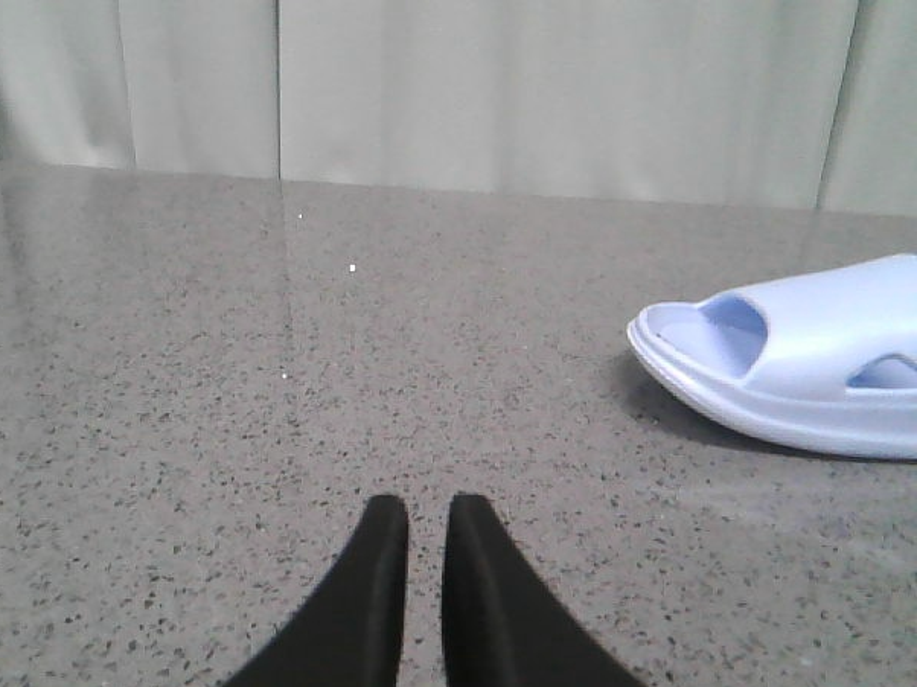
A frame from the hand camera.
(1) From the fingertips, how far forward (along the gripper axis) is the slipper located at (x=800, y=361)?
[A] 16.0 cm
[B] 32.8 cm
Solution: A
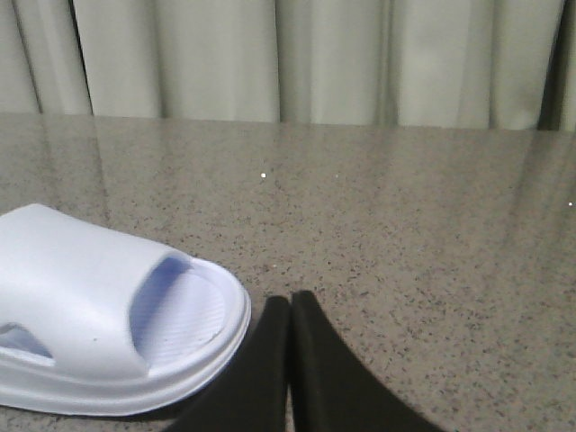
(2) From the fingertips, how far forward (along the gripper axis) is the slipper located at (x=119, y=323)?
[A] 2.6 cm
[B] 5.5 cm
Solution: B
